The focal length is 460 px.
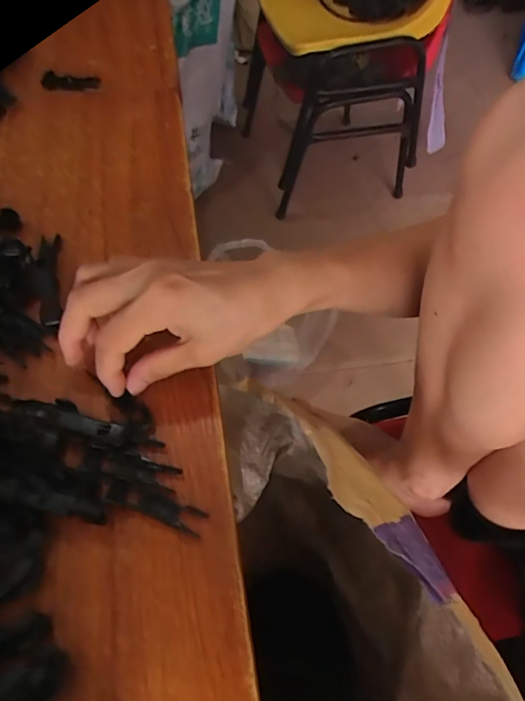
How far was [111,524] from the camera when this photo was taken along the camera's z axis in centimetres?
24.6

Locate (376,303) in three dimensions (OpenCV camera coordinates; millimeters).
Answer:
(83, -34, 334)

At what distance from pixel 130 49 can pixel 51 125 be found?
0.409 feet

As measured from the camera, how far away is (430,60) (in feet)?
3.395

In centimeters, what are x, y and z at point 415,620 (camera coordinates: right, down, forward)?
(10.8, 19.0, 32.4)

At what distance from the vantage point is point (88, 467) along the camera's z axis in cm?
25.3

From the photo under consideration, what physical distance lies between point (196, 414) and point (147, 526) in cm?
6.8

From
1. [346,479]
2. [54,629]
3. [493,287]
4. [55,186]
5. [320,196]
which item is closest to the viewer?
[493,287]

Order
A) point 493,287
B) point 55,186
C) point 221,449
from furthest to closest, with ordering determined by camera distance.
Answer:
point 55,186, point 221,449, point 493,287

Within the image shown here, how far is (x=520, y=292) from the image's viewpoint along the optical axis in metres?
0.184

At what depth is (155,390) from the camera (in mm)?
283

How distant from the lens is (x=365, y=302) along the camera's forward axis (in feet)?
1.067

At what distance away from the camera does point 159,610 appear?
0.744 feet

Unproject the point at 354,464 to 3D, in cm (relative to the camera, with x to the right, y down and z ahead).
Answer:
(6.3, 7.8, 31.4)

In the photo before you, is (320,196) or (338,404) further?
(320,196)

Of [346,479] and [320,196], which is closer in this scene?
[346,479]

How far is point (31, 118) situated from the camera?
0.429m

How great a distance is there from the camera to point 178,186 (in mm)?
385

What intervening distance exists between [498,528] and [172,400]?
278 mm

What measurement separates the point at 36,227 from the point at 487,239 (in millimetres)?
322

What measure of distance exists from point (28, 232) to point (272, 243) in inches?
38.08

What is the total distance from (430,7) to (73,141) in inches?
35.82

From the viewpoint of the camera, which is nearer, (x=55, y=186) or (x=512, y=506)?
(x=512, y=506)
